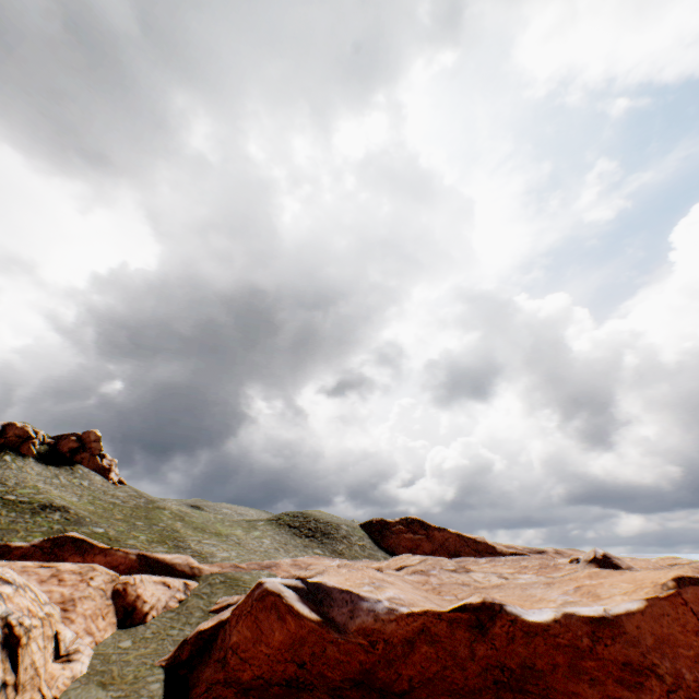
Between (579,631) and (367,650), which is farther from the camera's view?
(367,650)

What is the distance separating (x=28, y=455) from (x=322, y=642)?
6093 cm

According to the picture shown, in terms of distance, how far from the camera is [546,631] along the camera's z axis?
14422 mm

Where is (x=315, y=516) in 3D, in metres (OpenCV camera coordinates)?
(-6.35, 30.74, 64.50)

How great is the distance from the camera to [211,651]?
18.6m

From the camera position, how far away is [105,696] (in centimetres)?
1634

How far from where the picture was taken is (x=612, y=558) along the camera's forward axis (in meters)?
31.1

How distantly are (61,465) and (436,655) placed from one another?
2576 inches

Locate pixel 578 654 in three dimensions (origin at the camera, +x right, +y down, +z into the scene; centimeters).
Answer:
(911, 1216, 1392)

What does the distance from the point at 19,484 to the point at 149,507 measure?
52.6 feet

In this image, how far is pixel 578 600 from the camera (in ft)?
54.9

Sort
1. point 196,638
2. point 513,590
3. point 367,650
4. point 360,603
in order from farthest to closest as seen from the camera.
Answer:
point 513,590 → point 196,638 → point 360,603 → point 367,650

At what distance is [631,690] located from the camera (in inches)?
526

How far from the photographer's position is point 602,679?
1366 cm

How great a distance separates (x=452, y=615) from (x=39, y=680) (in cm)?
1828

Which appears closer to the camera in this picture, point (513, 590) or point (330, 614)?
point (330, 614)

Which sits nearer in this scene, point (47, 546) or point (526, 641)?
point (526, 641)

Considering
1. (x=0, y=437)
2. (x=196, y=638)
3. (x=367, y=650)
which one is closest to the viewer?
(x=367, y=650)

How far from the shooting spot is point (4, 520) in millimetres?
35531

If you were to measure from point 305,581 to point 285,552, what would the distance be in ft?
106

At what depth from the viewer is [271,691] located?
16.4 m

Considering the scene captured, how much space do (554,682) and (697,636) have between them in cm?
619

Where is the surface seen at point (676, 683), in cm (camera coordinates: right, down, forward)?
(1258, 1284, 1345)
